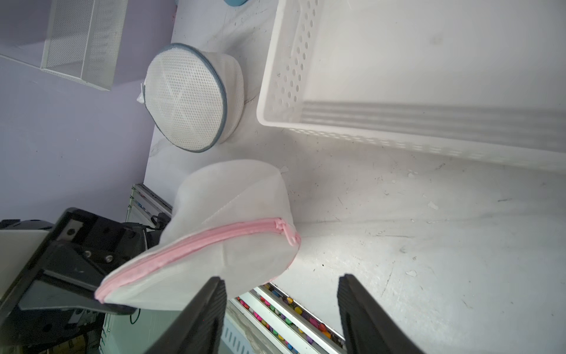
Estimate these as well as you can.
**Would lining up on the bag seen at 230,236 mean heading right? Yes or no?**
No

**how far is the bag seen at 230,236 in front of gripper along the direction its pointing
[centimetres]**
The bag seen at 230,236 is 4.2 cm ahead.

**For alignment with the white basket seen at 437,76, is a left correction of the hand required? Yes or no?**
No

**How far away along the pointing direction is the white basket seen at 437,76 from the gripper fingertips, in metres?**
Looks like 0.180 m.

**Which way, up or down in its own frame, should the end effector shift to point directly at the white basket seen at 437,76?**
Shift up.

